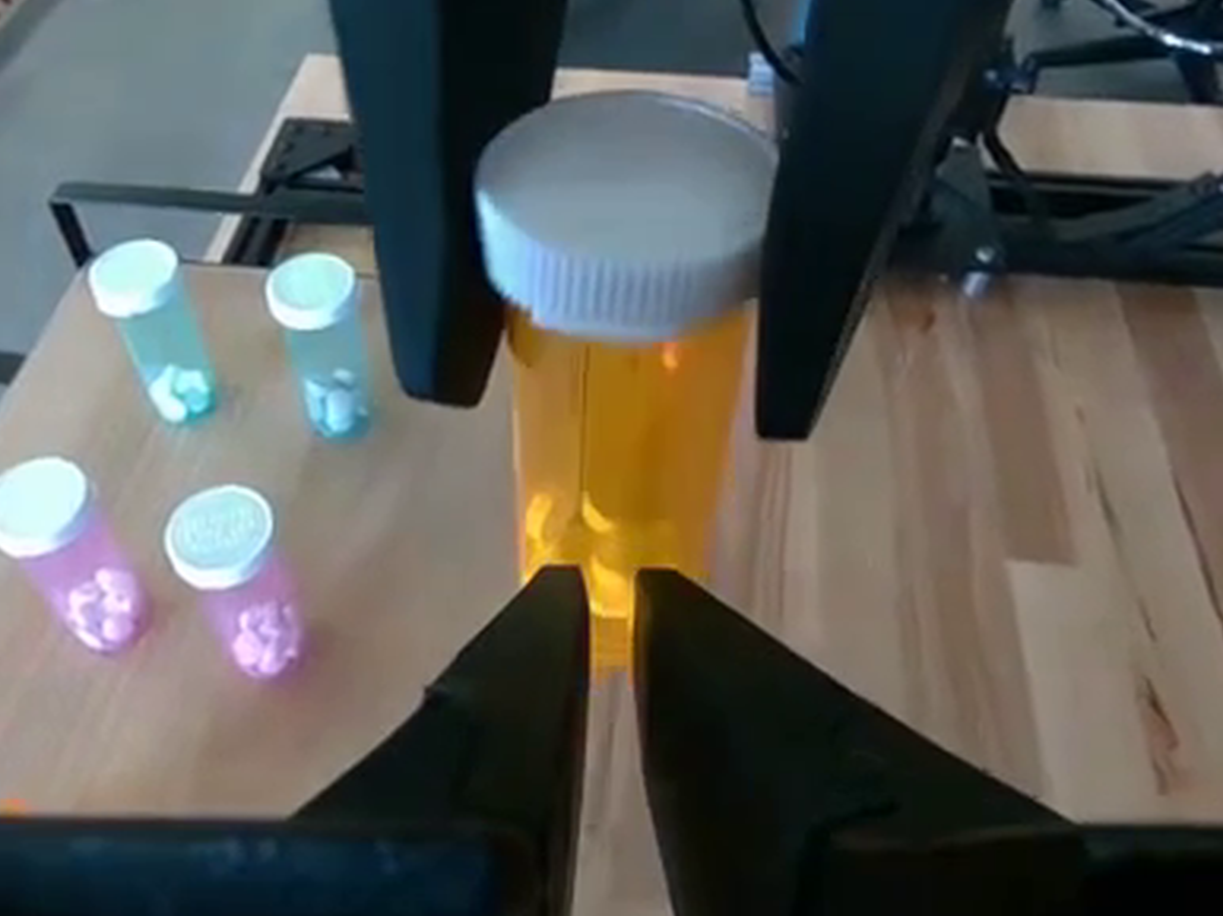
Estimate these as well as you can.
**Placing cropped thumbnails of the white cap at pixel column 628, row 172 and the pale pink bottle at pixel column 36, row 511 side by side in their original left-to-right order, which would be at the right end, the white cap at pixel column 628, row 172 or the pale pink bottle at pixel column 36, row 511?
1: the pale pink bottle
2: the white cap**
2

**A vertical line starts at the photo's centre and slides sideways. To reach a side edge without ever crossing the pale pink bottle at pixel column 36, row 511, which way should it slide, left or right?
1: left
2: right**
2

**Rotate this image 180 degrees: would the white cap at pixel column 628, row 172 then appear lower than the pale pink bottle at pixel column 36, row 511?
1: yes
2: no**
1

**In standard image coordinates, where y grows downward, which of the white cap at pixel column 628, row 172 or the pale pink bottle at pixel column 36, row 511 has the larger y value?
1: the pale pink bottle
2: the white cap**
1

